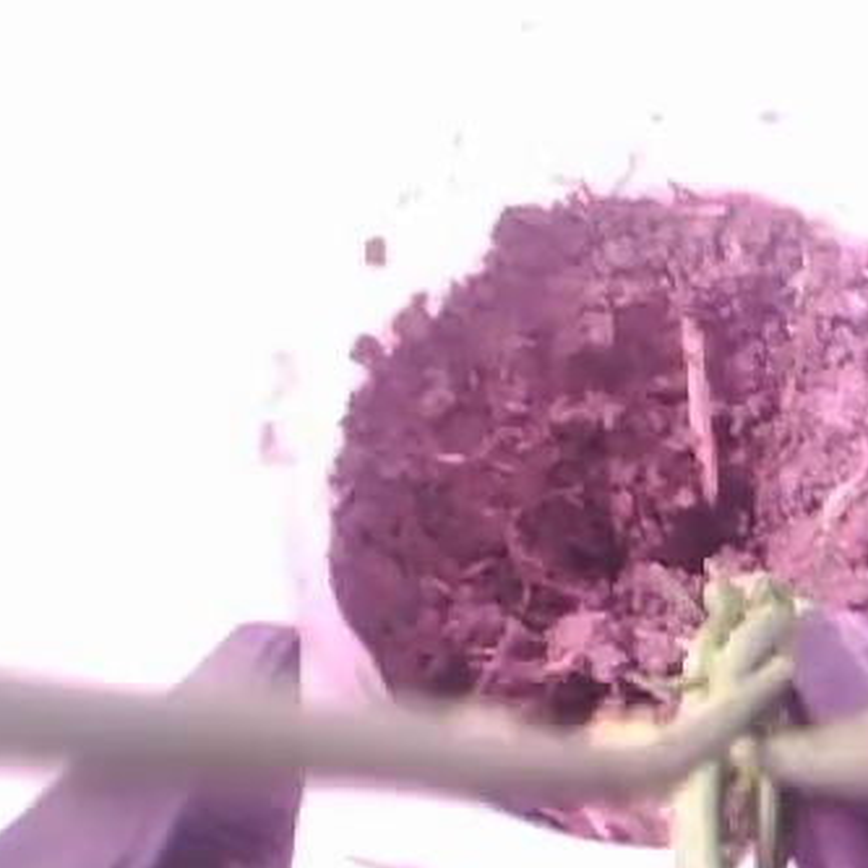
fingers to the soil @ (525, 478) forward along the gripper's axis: 60mm
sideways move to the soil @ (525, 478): left: 3mm
